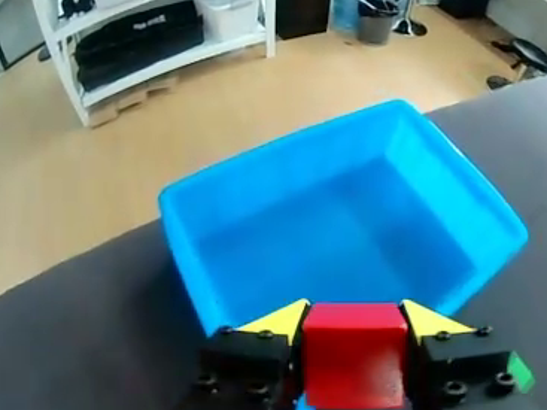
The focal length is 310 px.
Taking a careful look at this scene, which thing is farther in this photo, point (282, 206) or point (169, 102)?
point (169, 102)

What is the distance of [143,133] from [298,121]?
73.4 cm

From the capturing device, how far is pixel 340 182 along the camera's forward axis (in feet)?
0.961

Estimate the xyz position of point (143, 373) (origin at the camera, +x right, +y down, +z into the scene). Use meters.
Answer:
(-0.115, 0.135, 0.216)

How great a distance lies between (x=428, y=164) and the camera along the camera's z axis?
0.254m

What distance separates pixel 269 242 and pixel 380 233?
9.8 cm

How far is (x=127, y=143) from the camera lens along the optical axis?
1345 millimetres

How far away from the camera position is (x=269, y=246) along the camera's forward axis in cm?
26.2

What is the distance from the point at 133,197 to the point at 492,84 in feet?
6.796

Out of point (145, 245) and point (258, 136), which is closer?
point (145, 245)

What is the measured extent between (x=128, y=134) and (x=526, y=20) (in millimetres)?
3009

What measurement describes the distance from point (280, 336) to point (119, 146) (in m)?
1.481

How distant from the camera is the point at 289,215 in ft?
0.906

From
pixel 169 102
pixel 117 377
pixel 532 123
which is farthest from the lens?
pixel 169 102

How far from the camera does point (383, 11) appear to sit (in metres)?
1.527

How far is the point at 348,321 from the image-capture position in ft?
0.302

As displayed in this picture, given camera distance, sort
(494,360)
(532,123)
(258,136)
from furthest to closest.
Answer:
(258,136) > (532,123) > (494,360)

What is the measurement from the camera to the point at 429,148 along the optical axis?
0.798 ft

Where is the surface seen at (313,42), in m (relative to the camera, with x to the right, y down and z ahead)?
(0.204, -0.988, 1.725)

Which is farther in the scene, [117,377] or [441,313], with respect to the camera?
[117,377]

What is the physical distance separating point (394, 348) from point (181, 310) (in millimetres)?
202

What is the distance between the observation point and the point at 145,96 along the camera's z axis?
1.487 metres

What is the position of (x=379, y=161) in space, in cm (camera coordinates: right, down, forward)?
(10.7, -4.4, 30.4)
